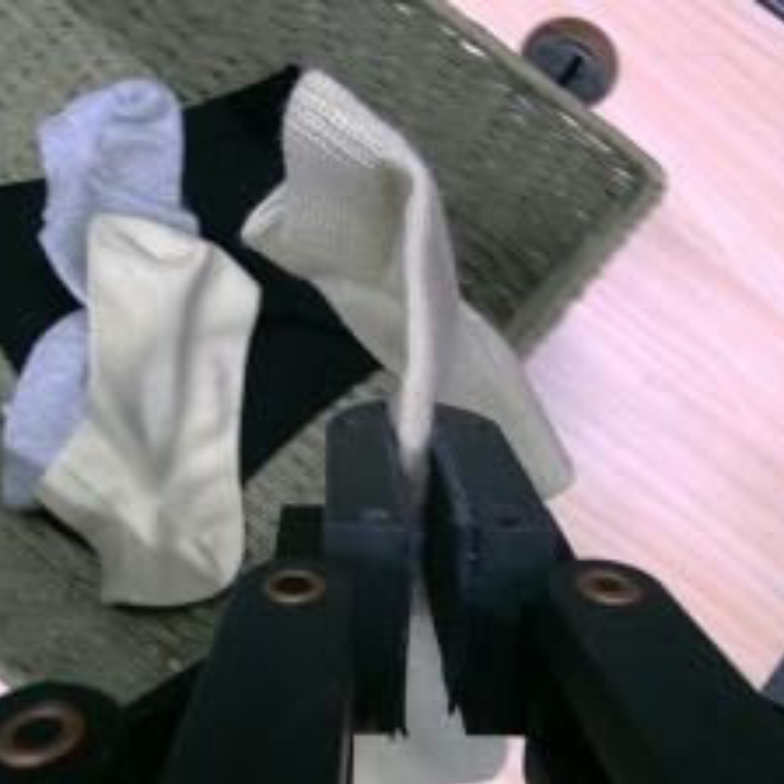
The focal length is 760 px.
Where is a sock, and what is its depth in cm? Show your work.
Pixel: (141, 484)
Endpoints: (135, 603), (156, 222)
Span in the image = √((156 - 135)² + (603 - 222)²) = 382 px
True span ≈ 16.4 cm
Distance = focal length × true span / span in the image = 760 × 16.4 / 382 = 32.6 cm
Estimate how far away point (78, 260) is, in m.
0.31
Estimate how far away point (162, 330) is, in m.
0.31
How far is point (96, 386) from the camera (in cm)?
29.7
